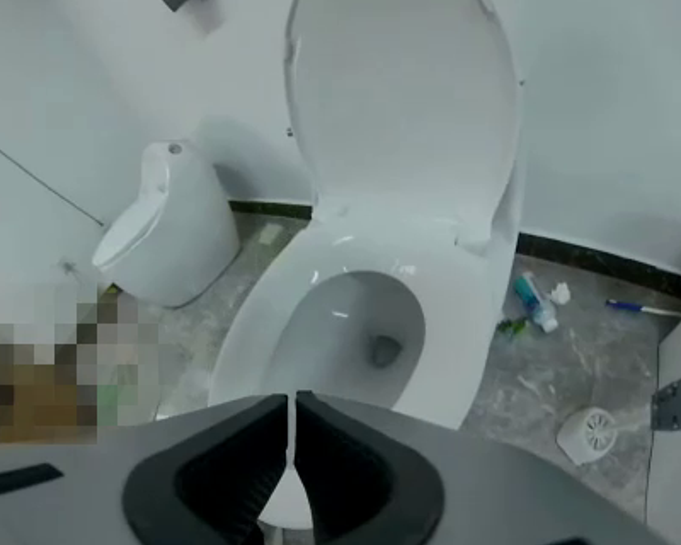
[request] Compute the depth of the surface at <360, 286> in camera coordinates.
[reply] about 18.0 inches
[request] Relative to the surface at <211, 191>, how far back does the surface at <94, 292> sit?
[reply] about 8.1 inches
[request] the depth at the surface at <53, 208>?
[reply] about 33.0 inches
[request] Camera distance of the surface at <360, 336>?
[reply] about 21.5 inches
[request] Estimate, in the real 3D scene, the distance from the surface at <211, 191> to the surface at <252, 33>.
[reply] about 23.8 inches
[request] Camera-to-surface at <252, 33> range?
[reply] about 21.9 inches
